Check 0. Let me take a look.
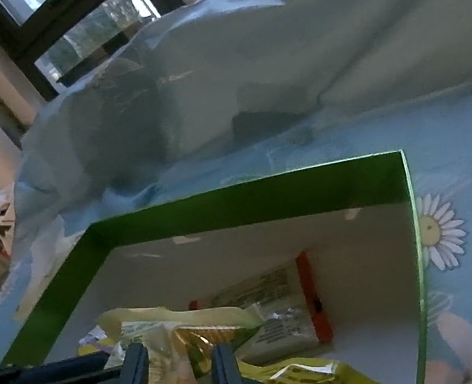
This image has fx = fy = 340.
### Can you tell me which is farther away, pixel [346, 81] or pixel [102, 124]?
I think pixel [102, 124].

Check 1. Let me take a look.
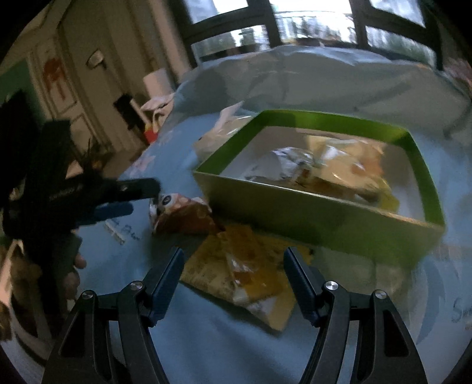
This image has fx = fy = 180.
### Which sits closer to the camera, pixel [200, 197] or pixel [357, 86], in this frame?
The closer one is pixel [200, 197].

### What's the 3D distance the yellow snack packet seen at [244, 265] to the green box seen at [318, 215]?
79 mm or so.

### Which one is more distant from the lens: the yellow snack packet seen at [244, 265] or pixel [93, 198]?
I think the yellow snack packet seen at [244, 265].

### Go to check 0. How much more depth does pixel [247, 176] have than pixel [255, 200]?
The gap is 138 mm.

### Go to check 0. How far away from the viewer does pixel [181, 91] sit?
Roughly 484 mm.

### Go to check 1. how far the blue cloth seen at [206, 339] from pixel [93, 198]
That's roughly 151 mm.

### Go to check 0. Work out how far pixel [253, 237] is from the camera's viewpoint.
It's about 237 mm away.

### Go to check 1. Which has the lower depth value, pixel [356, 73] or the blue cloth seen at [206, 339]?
The blue cloth seen at [206, 339] is nearer the lens.

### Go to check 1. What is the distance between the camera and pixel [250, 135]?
287 mm from the camera.

